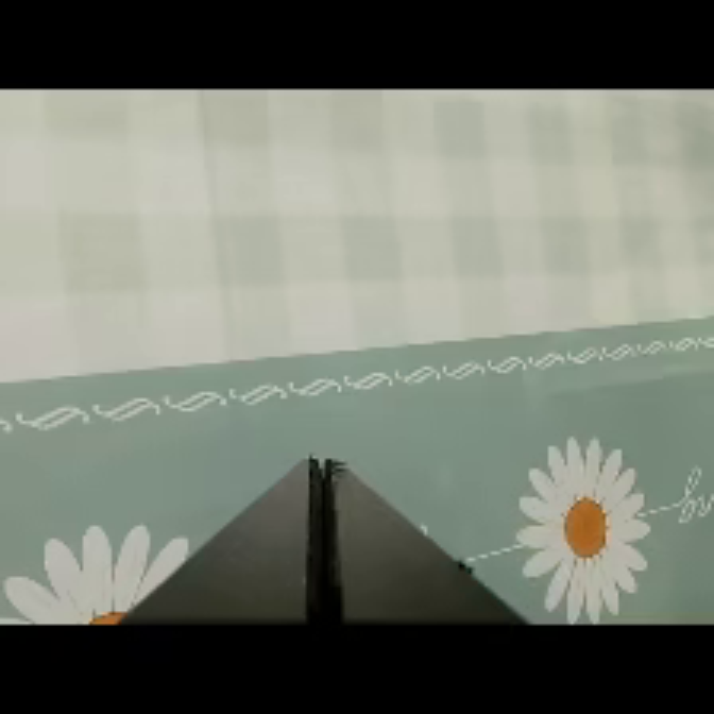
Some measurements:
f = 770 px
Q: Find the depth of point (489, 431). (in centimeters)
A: 47.4
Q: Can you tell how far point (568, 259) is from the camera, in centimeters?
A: 51.9
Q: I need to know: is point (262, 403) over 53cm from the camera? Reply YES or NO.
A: NO.
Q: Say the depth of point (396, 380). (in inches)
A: 17.5
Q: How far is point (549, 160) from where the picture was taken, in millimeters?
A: 518
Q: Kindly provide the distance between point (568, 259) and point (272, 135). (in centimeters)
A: 22.4
